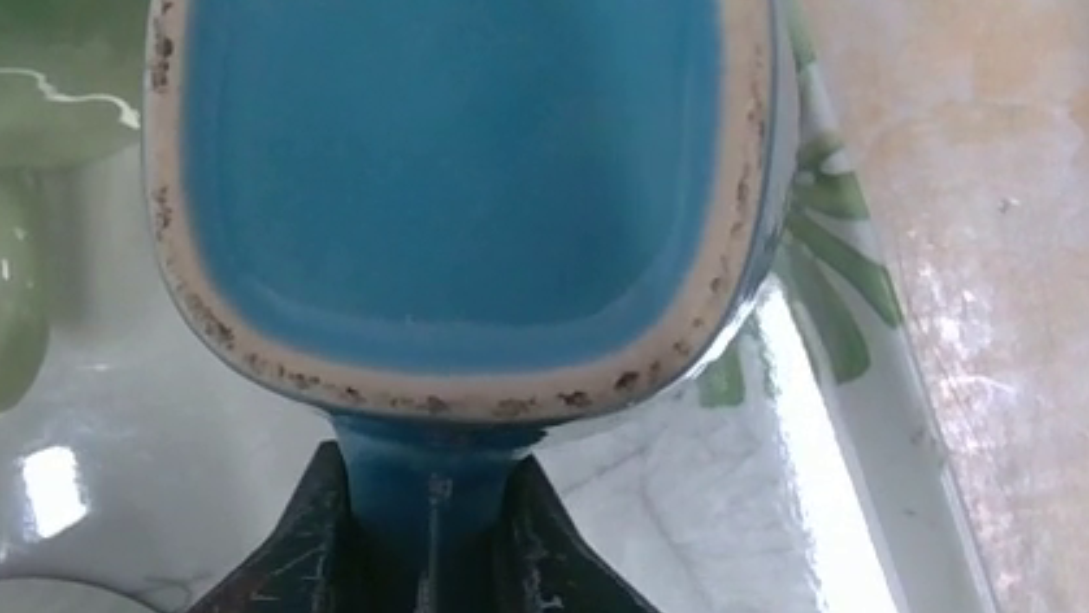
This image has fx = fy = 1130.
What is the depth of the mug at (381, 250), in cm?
9.2
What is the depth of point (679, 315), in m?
0.09
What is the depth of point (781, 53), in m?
0.09
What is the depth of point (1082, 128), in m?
0.19
